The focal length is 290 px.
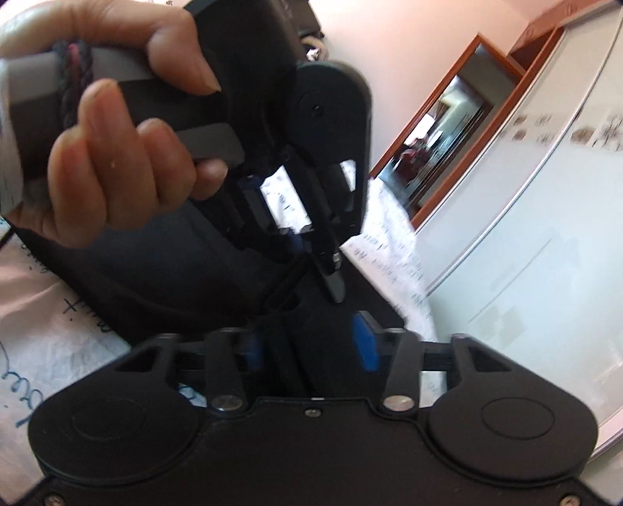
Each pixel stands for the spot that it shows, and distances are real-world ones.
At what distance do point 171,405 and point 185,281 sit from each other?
0.139 meters

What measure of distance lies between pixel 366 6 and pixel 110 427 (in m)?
3.070

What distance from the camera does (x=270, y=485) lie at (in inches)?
1.40

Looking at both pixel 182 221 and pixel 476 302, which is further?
pixel 476 302

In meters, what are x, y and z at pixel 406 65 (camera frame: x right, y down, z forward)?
(0.835, -1.698, 2.134)

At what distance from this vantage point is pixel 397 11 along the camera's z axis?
1905 mm

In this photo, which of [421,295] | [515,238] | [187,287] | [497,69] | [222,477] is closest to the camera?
[222,477]

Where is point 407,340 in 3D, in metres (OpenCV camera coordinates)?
(0.031, 0.028, 0.089)

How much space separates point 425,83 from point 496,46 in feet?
2.920

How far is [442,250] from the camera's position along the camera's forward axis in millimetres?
1178

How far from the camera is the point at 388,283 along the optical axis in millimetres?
365

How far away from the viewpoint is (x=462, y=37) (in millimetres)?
1847

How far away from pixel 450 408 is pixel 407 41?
9.499 feet

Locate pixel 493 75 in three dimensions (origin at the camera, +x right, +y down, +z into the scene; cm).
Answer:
(176.9, -175.9, 205.5)

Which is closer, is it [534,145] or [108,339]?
[108,339]

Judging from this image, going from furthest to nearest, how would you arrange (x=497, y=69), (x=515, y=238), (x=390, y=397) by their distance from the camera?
(x=497, y=69), (x=515, y=238), (x=390, y=397)

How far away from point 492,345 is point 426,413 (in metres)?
0.625

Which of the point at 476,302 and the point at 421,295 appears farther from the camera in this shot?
the point at 476,302

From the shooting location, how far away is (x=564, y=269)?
0.446 metres

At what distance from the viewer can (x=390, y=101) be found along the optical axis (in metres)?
2.325

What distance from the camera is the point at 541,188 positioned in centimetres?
66.8

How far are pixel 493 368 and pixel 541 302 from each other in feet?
1.910

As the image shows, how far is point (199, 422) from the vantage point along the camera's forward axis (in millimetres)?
49
